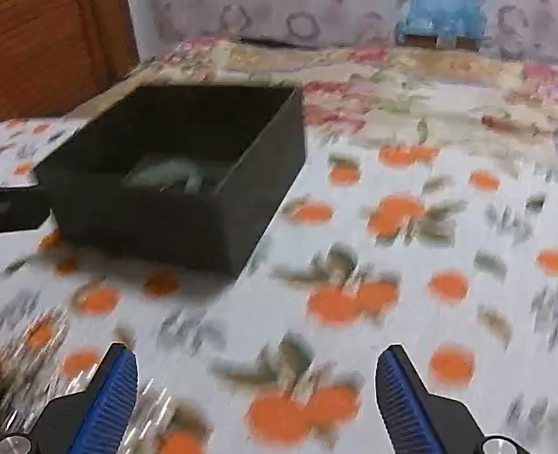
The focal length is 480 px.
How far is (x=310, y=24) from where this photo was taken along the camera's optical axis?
6.717 ft

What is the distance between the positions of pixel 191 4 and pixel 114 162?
2.116 m

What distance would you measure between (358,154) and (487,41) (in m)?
1.873

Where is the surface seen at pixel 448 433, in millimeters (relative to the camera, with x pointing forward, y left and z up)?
(82, -33, -40)

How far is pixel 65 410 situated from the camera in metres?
0.086

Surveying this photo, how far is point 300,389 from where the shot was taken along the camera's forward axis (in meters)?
0.190

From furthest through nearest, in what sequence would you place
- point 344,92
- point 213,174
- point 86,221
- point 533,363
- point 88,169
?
point 344,92
point 213,174
point 88,169
point 86,221
point 533,363

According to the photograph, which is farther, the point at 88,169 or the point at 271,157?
the point at 88,169

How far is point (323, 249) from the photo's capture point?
10.15 inches

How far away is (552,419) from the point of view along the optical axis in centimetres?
16.1

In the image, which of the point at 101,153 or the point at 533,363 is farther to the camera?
the point at 101,153

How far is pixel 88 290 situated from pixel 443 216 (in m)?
0.209

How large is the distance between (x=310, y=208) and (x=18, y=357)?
0.188m

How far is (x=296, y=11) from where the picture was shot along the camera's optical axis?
2025 mm

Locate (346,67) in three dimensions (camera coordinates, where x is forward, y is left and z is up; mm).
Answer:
(1292, -194, 453)

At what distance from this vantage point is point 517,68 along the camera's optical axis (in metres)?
1.204

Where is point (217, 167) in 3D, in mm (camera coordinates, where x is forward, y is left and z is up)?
(338, 44, 43)

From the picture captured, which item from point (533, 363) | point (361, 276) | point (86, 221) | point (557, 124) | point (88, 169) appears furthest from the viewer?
point (557, 124)

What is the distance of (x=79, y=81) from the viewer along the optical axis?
4.181ft

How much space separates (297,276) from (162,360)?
0.081 meters

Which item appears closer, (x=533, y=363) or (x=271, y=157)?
(x=533, y=363)

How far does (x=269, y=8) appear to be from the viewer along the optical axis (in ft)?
6.736

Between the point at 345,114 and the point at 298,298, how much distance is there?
34.76 inches
